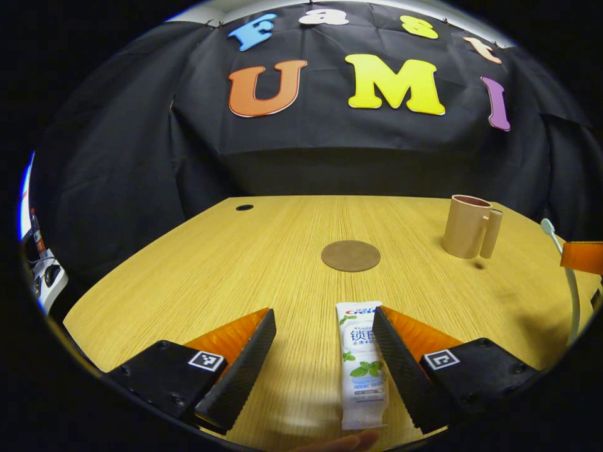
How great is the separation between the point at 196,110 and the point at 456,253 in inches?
38.32

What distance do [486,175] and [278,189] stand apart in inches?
34.93

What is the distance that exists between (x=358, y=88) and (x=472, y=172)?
1.948ft

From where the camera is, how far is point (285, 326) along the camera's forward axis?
181mm

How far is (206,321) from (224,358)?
0.138 metres

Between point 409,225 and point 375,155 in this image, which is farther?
point 375,155

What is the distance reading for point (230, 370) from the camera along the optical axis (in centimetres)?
6.7

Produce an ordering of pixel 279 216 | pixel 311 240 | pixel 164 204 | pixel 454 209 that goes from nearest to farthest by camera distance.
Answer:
pixel 454 209 < pixel 311 240 < pixel 279 216 < pixel 164 204

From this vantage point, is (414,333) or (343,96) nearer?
(414,333)

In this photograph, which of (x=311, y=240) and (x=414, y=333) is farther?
(x=311, y=240)

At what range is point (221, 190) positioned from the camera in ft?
2.446

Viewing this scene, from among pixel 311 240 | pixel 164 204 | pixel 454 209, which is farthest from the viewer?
pixel 164 204

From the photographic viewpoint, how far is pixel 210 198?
2.461 feet

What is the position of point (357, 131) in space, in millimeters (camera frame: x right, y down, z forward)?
(182, -376, 610)

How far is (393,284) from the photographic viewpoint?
0.227 meters

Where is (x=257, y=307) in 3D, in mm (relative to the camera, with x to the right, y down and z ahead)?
(-52, 104, 209)

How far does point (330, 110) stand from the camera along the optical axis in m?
0.595

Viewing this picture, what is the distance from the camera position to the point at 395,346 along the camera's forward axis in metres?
0.086

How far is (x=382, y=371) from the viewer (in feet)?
0.327

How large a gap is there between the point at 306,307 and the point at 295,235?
19.9 centimetres

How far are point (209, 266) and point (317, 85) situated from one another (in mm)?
733

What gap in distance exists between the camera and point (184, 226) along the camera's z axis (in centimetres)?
47.4

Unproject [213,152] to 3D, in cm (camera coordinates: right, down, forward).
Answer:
(-34.8, -32.0, 67.8)
